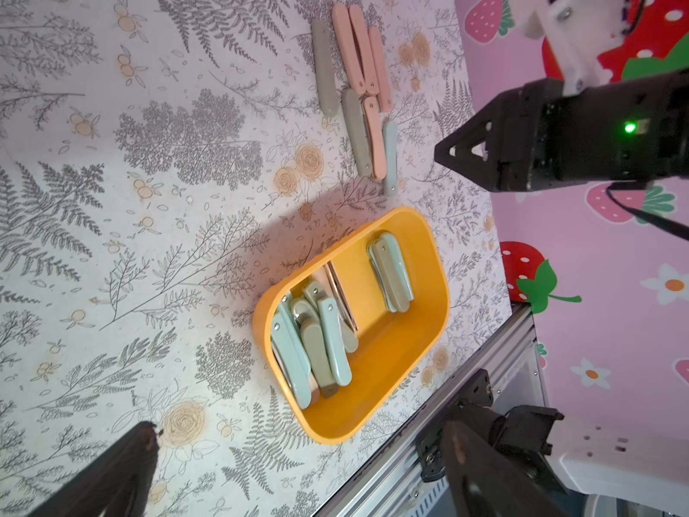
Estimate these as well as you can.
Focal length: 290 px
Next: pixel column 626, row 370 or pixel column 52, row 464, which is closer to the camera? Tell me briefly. Going with pixel column 52, row 464.
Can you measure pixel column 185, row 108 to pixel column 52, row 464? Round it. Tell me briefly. 12in or so.
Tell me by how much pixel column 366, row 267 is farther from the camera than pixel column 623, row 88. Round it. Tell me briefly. Around 8in, I think.
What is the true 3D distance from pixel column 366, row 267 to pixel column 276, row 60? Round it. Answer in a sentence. They're about 10in apart.
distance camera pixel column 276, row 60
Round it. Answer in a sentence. The camera is 12in from pixel column 276, row 60.
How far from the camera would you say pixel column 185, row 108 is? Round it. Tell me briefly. Estimated at 10in.
